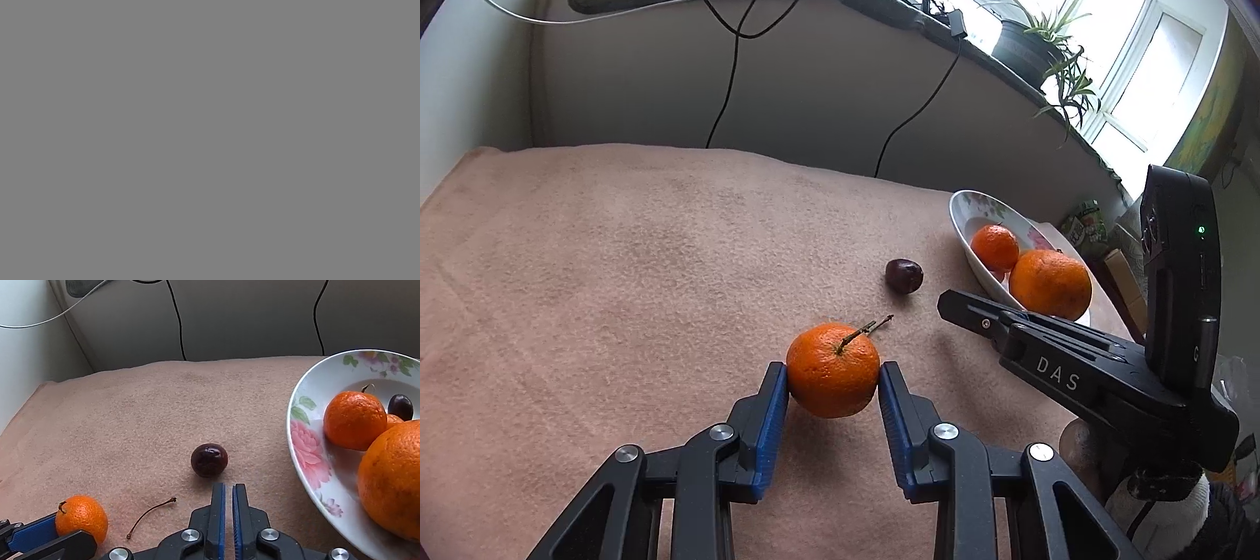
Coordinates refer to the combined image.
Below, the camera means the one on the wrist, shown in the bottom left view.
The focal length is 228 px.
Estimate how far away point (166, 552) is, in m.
0.069
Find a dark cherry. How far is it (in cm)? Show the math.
Position in the image: (208, 459)
Endpoints: (190, 461), (228, 461)
Span in pixels = 228 - 190 = 38 px
Real span ≈ 2.4 cm
Distance = focal length * real span / span in pixels = 228 * 2.4 / 38 = 14.4 cm
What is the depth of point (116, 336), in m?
0.393
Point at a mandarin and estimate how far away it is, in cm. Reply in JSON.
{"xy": [355, 420], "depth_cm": 11.2}
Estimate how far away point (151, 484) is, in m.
0.155
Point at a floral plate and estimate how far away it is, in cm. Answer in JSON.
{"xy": [309, 439], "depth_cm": 12.9}
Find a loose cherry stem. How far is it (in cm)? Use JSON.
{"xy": [146, 512], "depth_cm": 14.1}
